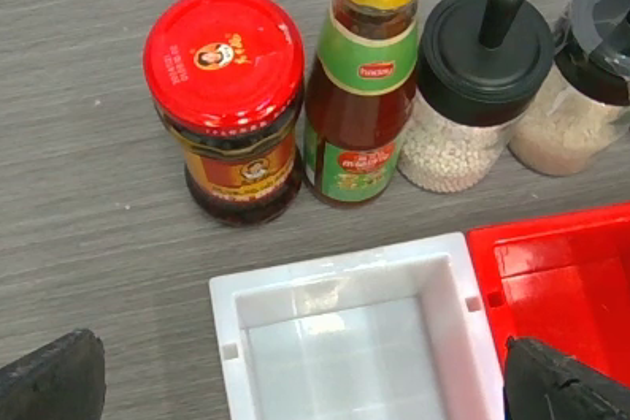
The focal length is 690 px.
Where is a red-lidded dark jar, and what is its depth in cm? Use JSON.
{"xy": [222, 57], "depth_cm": 27.7}
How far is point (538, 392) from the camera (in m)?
0.126
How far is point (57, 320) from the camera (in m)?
0.382
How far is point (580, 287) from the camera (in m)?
0.391
